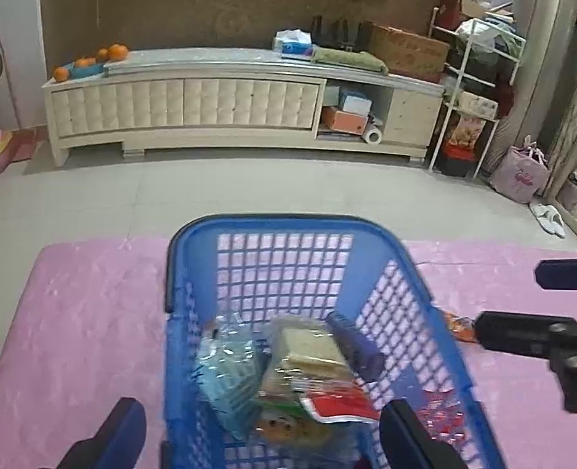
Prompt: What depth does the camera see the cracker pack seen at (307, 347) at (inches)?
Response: ~10.5 inches

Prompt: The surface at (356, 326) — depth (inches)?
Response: ~12.8 inches

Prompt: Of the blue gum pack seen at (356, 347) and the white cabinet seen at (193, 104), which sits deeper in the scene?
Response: the white cabinet

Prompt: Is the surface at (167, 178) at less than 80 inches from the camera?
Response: yep

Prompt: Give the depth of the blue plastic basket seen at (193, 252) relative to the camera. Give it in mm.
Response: ~271 millimeters

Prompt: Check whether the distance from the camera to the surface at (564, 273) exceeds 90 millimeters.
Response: yep

